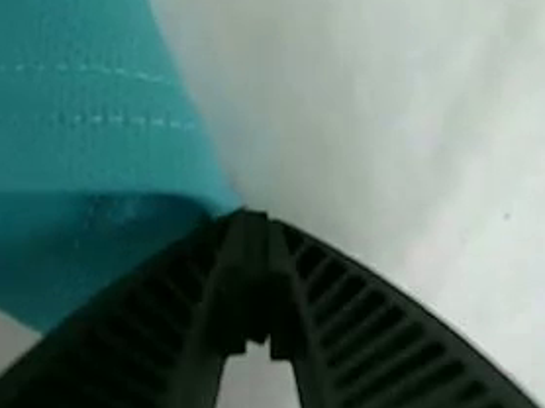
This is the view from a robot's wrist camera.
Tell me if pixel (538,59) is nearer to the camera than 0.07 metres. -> No
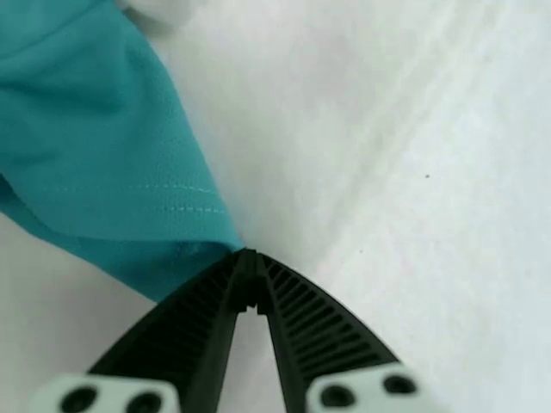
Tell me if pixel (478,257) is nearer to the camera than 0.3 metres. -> Yes
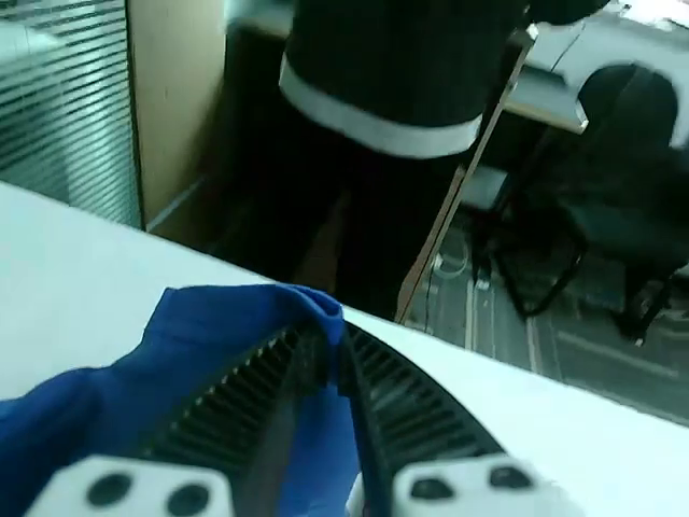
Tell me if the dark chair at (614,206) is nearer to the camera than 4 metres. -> Yes
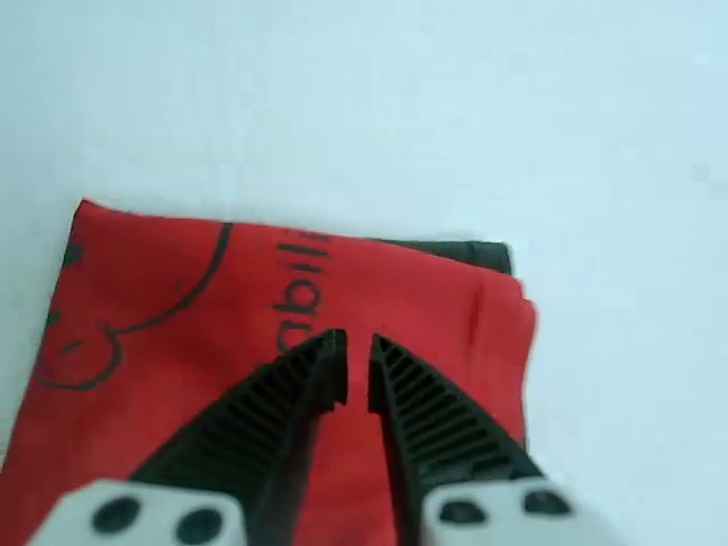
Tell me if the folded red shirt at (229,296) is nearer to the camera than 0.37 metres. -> Yes
